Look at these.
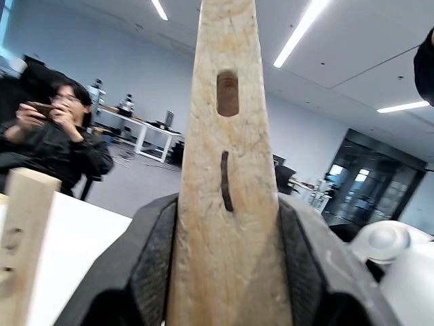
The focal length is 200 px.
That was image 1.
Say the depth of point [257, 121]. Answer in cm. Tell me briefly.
The depth is 9.3 cm.

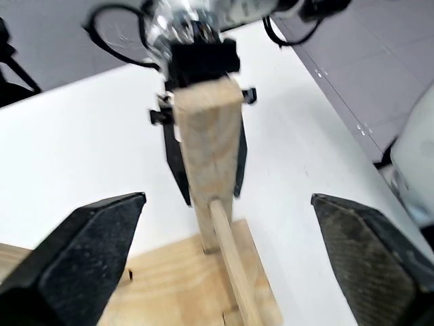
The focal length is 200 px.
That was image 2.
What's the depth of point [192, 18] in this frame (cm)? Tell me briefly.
Estimated at 18.4 cm.

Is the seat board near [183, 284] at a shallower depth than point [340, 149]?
Yes.

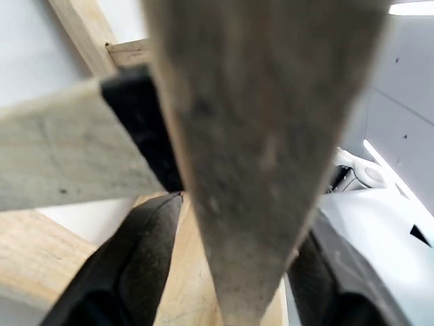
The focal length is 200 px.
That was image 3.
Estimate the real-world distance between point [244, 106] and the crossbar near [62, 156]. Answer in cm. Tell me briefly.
It's about 4.4 cm.

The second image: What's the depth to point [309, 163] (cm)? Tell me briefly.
34.4 cm from the camera.

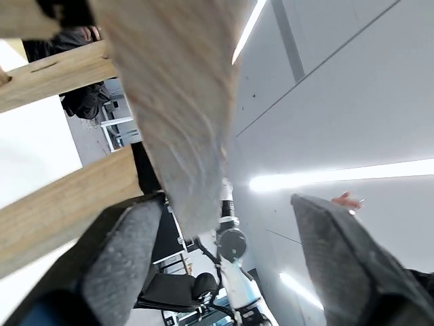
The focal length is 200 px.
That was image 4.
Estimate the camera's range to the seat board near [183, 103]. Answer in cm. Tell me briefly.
I'd say 7.1 cm.

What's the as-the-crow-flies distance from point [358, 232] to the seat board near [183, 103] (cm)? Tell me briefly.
Looks like 7.0 cm.

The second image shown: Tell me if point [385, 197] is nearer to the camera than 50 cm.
Yes.

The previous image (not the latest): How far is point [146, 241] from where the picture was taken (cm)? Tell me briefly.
Approximately 6.5 cm.

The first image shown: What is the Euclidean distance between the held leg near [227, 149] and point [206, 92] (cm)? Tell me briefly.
It's about 3.2 cm.

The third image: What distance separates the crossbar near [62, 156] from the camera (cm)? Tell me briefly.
I'd estimate 4.9 cm.

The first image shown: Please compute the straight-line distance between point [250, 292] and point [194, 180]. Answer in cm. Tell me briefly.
That's roughly 4.6 cm.

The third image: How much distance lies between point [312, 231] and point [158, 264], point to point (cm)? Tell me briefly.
I'd say 5.5 cm.

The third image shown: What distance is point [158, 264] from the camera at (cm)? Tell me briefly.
About 7.6 cm.

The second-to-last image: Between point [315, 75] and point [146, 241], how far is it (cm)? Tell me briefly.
The distance is about 6.3 cm.

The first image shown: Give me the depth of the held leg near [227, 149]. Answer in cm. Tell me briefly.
8.9 cm or so.

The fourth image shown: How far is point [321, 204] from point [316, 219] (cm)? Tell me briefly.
They're about 0.6 cm apart.

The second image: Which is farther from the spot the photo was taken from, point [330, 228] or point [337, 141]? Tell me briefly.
Looks like point [337, 141].

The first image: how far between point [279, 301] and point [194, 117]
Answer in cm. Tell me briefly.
About 8.1 cm.

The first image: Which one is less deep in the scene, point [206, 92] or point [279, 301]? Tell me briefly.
Looks like point [279, 301].

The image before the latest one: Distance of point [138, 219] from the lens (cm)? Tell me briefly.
The depth is 7.0 cm.

